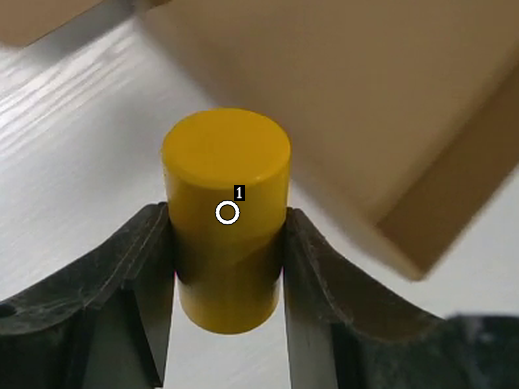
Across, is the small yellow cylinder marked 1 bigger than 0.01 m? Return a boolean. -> True
